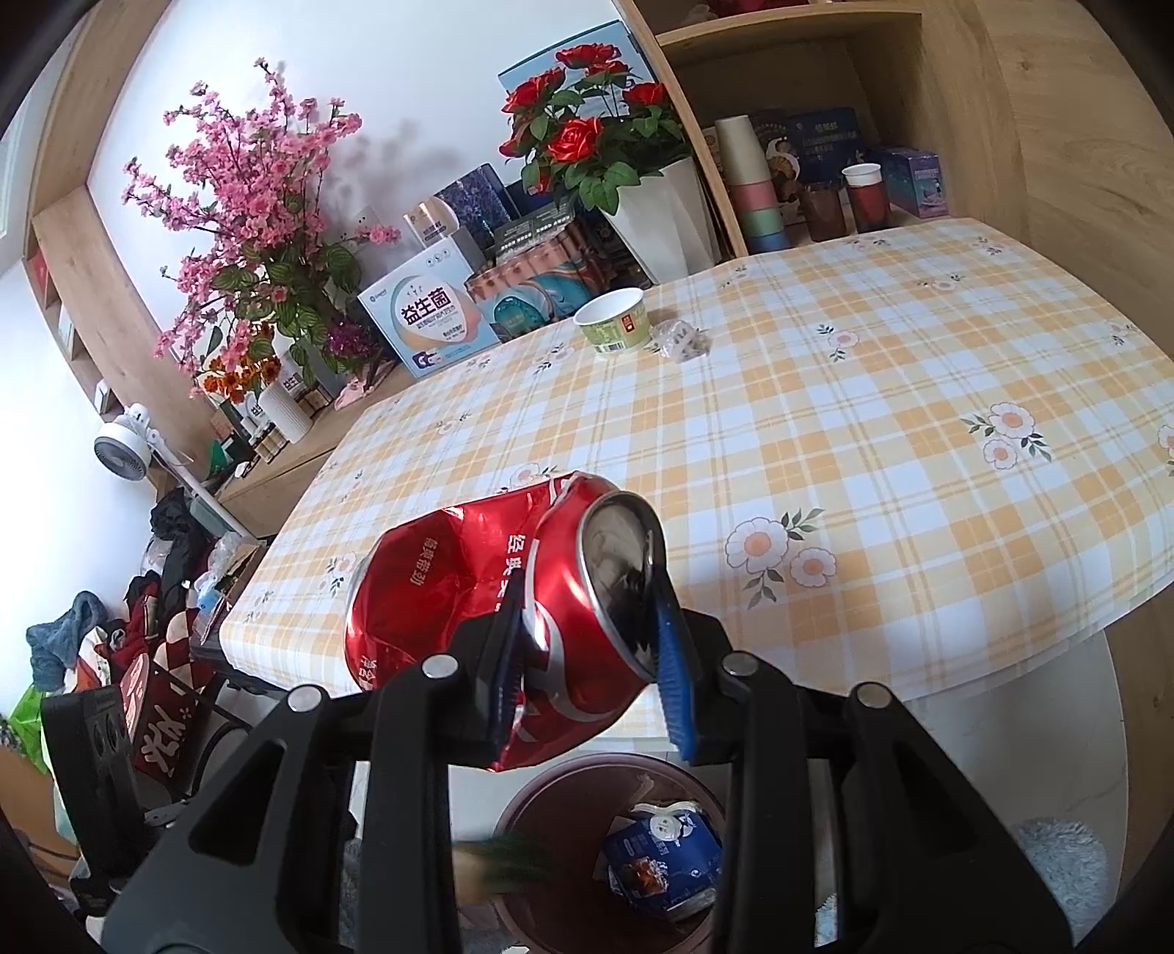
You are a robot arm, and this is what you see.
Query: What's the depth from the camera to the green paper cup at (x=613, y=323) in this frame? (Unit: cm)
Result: 47 cm
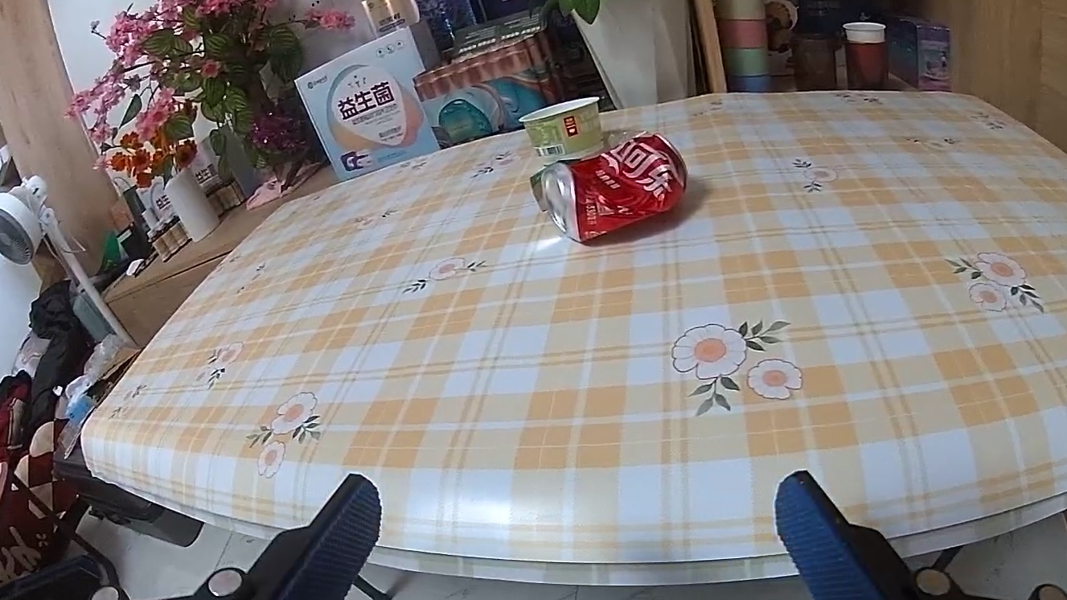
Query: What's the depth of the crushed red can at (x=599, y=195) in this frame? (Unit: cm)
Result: 33 cm
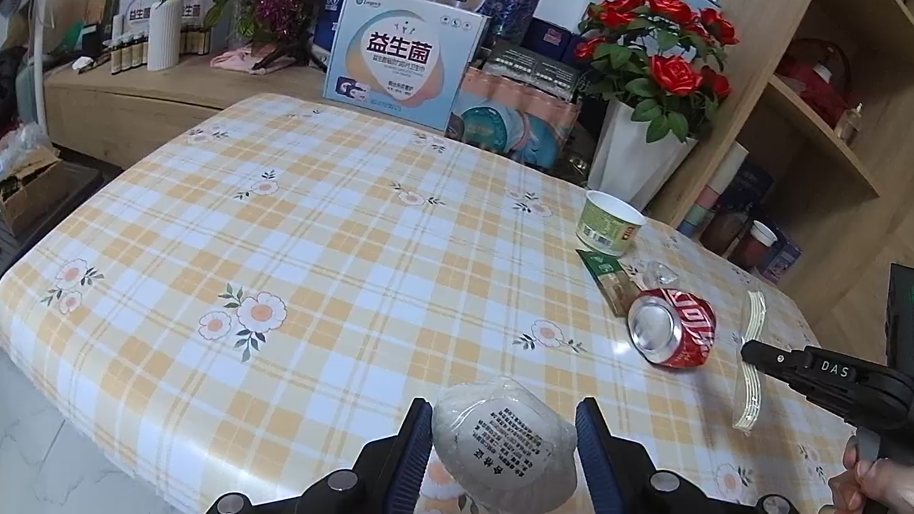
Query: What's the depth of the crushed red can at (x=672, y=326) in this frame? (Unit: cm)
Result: 35 cm
